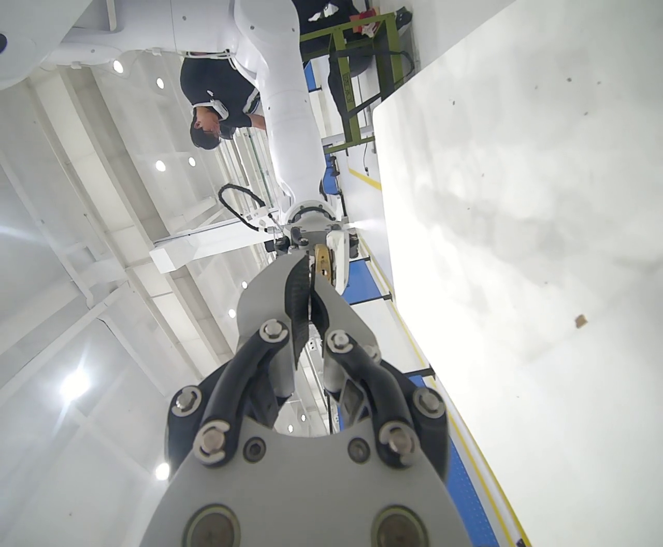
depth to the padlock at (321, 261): 198 millimetres.
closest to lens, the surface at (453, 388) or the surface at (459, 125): The surface at (459, 125).
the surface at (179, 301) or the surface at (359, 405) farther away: The surface at (179, 301).
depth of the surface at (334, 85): 1608 millimetres.
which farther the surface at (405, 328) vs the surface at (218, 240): The surface at (218, 240).
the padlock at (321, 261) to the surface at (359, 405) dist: 131 millimetres.
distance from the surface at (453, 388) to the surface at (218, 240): 3831 millimetres.
